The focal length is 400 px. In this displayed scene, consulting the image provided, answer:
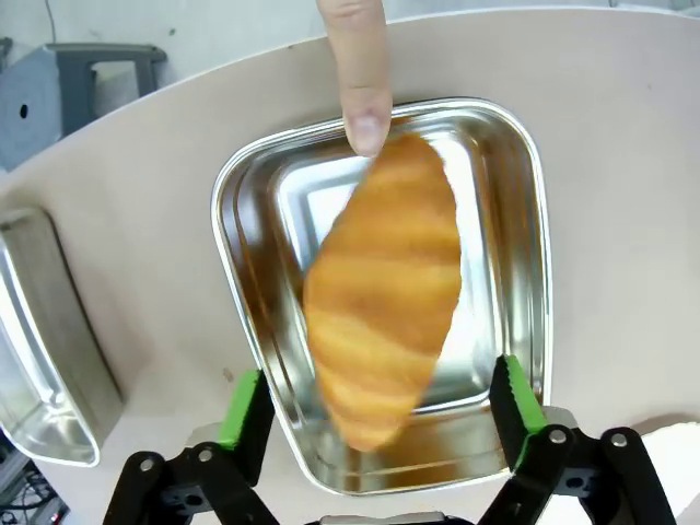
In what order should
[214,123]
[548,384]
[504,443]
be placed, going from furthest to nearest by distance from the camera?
[214,123] > [548,384] > [504,443]

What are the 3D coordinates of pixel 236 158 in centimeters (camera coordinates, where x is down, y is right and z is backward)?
(-4.1, -4.2, -14.1)

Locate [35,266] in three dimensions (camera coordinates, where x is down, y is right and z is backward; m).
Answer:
(-0.001, -0.191, -0.187)

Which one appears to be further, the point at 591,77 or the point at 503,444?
the point at 591,77

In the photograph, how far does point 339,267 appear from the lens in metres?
0.165

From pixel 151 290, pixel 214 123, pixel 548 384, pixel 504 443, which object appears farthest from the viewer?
pixel 151 290

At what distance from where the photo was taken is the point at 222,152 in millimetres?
193

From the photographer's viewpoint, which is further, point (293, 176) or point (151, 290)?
point (151, 290)

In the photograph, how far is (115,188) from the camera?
202mm

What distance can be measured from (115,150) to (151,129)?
2.8 centimetres

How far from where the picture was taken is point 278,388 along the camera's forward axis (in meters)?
0.178

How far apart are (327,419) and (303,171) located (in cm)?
14.5

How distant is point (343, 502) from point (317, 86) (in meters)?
0.287

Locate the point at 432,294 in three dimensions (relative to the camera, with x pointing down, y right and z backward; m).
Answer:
(0.011, 0.034, -0.163)

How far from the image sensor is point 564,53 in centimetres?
16.3

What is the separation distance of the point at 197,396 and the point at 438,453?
160 mm

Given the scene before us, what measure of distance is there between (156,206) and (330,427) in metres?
0.164

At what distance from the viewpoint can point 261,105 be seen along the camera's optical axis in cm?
18.4

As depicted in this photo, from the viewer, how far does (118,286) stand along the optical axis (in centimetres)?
22.3

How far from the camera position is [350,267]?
16.4 cm

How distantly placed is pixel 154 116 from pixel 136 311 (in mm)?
122

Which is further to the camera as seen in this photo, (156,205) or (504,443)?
(156,205)

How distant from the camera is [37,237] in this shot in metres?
0.194
